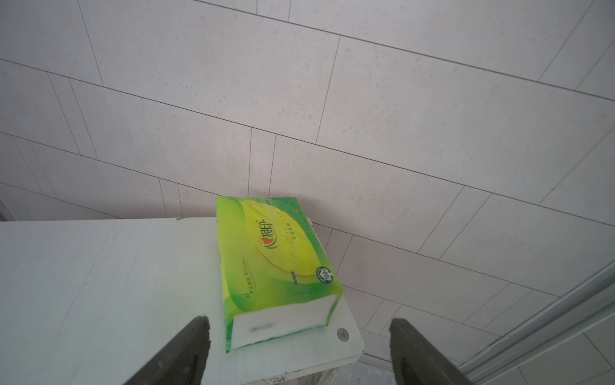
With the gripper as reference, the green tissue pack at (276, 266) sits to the left.
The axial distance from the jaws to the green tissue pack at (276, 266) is 80 millimetres.
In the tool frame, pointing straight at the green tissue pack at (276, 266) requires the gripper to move down.
